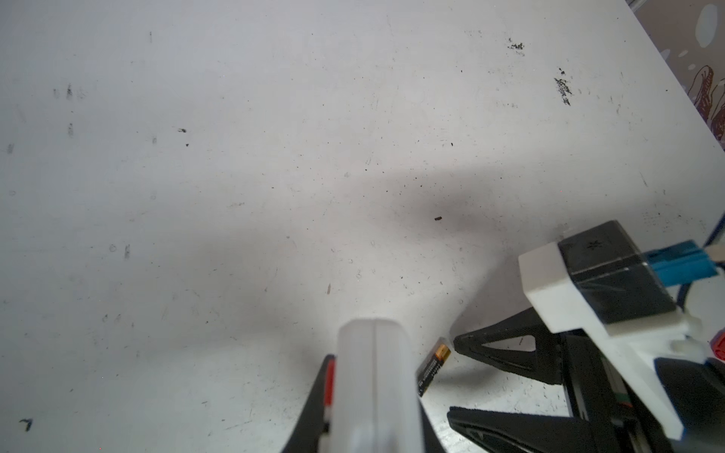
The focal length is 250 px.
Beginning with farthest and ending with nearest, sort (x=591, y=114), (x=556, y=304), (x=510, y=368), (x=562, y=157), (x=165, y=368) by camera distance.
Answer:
(x=591, y=114) → (x=562, y=157) → (x=510, y=368) → (x=165, y=368) → (x=556, y=304)

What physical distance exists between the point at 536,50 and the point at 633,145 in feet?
0.633

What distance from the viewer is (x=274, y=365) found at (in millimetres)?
194

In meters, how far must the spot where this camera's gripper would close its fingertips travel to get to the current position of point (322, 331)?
0.122

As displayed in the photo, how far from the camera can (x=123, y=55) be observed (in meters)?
0.247

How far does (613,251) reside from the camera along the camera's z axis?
0.349ft

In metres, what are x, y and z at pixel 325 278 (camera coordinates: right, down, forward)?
(-0.031, 0.047, 0.221)

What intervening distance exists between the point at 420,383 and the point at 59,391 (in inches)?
9.81

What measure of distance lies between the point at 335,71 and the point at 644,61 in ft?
1.855

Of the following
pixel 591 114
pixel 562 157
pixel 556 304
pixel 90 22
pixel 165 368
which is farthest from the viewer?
pixel 591 114

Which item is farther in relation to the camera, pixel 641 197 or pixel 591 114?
pixel 591 114

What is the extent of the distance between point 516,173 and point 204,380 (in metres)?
0.361

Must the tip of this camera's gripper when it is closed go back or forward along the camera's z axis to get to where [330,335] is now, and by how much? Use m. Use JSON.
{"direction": "forward", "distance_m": 0.114}

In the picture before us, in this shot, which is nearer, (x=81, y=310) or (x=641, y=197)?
(x=81, y=310)

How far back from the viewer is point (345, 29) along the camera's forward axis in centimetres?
32.2

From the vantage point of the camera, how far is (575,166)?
1.088 feet

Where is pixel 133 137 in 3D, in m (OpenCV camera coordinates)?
(-0.201, -0.069, 0.225)

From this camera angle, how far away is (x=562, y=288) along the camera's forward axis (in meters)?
0.112

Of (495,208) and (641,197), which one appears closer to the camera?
(495,208)

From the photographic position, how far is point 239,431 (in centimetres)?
17.8

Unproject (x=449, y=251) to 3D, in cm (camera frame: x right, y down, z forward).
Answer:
(8.9, 2.8, 25.5)

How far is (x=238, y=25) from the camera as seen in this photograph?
28.8cm

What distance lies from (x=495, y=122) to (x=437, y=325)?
0.250 m

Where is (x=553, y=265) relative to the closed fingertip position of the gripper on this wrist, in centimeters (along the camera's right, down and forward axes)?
(9.2, -3.1, 2.6)

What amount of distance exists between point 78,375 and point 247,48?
30.3 cm

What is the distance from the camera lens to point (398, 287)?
0.232 m

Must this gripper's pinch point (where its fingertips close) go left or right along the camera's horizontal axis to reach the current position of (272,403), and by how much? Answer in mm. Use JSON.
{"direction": "left", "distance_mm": 64}
